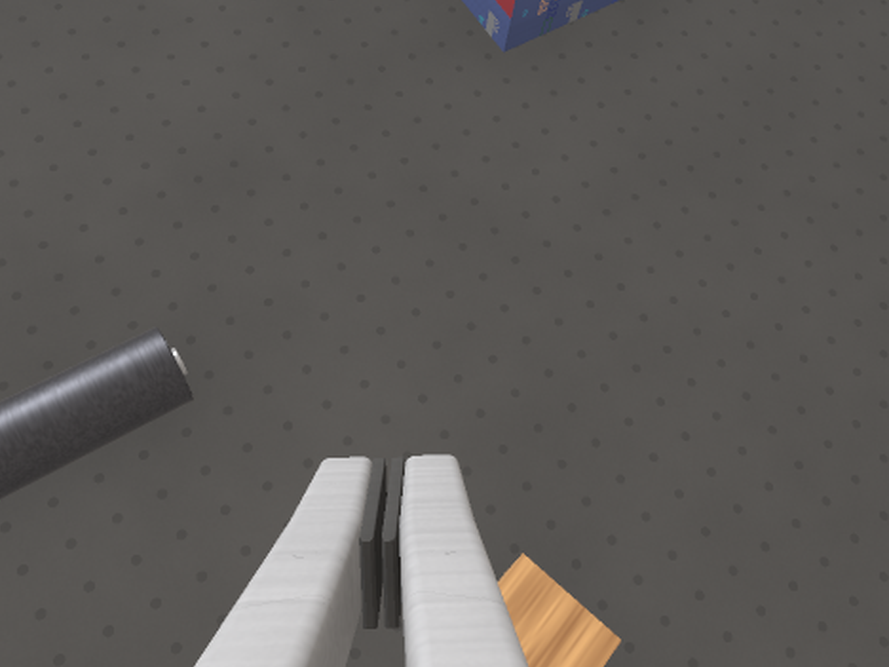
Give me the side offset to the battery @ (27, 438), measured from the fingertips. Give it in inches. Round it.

Maybe 3 inches to the left.

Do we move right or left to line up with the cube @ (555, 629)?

Right, that's it.

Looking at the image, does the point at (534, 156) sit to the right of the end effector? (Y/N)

Y

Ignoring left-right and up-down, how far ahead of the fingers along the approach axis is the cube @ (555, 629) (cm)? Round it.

5 centimeters or so.

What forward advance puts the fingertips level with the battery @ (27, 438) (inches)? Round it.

Around 3 inches to go.

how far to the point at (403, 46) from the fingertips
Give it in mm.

It's 196 millimeters.

